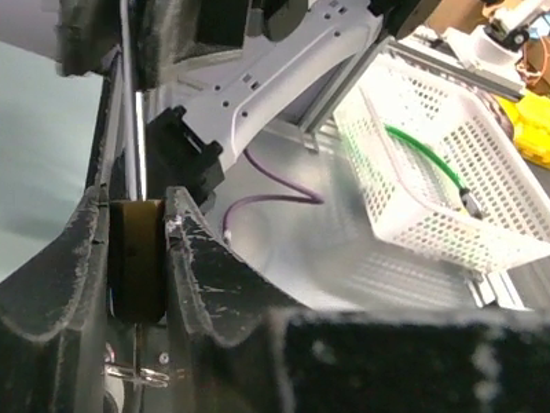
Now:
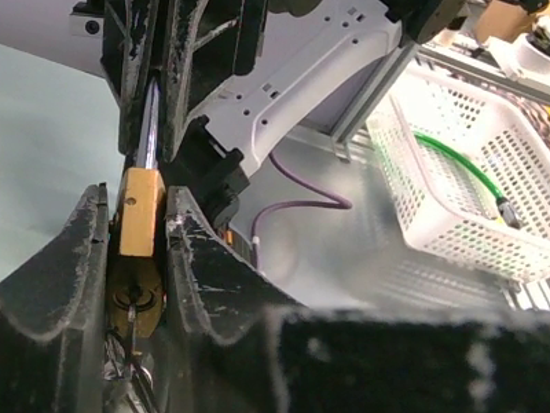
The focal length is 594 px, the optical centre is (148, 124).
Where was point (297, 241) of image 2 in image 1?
[269, 235]
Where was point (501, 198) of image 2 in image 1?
[464, 189]
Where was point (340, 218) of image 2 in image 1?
[310, 211]
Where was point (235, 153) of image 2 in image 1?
[214, 146]
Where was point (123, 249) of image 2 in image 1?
moved
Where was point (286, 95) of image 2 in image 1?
[267, 87]
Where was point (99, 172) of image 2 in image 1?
[71, 166]
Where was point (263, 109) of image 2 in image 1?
[243, 101]
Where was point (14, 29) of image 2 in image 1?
out of view
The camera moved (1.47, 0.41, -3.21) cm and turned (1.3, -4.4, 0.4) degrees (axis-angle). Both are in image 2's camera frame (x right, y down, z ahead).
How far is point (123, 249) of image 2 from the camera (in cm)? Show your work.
Same point in image 1: it moved, so can't triangulate
Depth ≈ 12.3 cm
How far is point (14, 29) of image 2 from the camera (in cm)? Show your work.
Same point in image 1: out of view, so can't triangulate
Depth ≈ 84.3 cm
